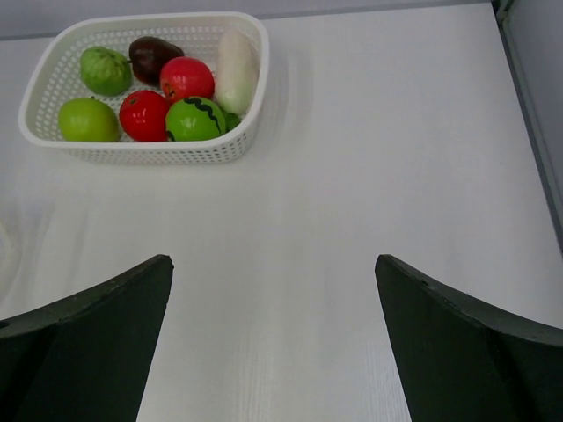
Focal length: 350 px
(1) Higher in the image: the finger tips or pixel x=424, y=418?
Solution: the finger tips
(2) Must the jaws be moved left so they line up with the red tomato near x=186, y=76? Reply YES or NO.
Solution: YES
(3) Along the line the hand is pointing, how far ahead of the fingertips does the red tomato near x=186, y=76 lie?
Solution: 38.6 cm
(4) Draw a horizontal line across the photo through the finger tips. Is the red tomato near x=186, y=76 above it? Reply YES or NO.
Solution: YES
